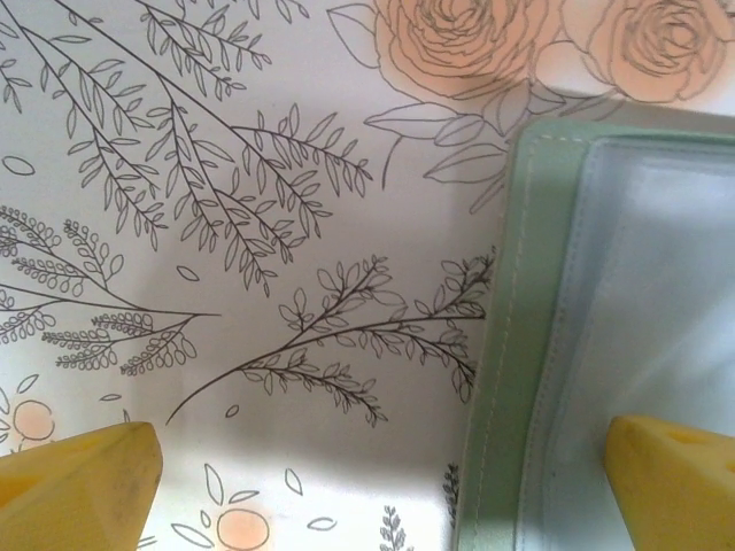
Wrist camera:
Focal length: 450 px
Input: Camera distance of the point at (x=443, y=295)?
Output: 99 millimeters
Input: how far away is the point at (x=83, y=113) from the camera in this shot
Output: 102 millimeters
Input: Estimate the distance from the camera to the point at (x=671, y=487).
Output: 73 millimeters
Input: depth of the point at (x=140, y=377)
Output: 106 millimeters
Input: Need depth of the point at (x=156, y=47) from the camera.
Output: 99 millimeters
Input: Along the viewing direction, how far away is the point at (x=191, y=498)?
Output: 108 millimeters
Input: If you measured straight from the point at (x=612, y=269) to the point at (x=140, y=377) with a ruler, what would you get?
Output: 109 millimeters
